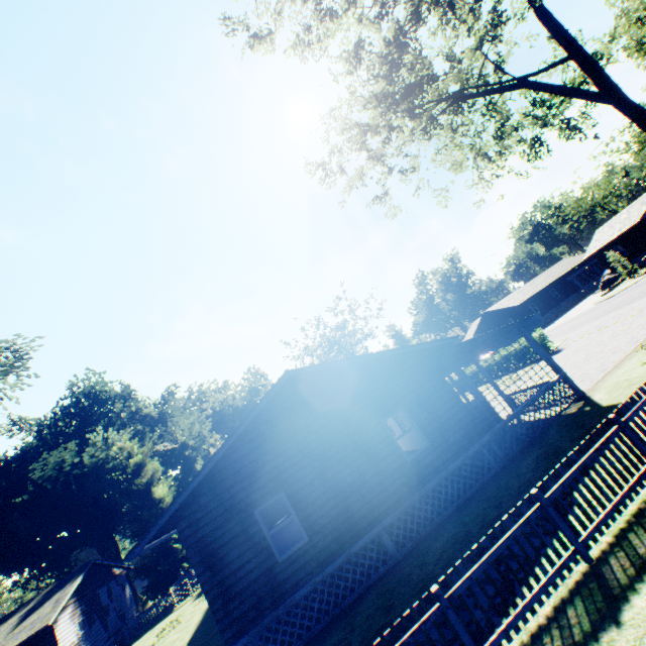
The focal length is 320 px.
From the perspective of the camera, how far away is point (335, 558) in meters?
9.67

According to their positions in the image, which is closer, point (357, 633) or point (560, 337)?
point (357, 633)

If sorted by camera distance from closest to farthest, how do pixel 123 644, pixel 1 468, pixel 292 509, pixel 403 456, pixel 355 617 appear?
pixel 355 617 → pixel 292 509 → pixel 403 456 → pixel 123 644 → pixel 1 468

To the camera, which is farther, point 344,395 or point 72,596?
point 72,596

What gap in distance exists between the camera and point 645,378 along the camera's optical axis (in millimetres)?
10617

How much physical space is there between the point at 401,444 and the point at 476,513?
10.2m

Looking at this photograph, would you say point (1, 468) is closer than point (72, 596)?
No

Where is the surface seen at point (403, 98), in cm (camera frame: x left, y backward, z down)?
(-336, -1354, -941)

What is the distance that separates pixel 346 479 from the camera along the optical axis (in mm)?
10578

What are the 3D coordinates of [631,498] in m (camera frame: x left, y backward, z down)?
(-5.80, -6.07, 3.29)

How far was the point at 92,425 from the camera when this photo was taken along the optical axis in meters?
43.3

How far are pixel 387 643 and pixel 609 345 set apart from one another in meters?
17.6

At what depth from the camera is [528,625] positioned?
5156mm

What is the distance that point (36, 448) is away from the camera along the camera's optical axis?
133 ft

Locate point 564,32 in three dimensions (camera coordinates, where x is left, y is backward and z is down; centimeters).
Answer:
(-916, -1223, -1099)

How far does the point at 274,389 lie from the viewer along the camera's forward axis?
11.0 meters

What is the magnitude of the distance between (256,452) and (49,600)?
25582 millimetres

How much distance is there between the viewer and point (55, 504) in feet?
107

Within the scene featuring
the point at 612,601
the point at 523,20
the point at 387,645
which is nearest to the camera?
the point at 612,601

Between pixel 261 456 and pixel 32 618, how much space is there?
25.1 m

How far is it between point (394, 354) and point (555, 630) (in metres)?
8.06

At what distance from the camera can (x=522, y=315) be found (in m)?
48.4

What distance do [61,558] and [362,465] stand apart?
37.9m
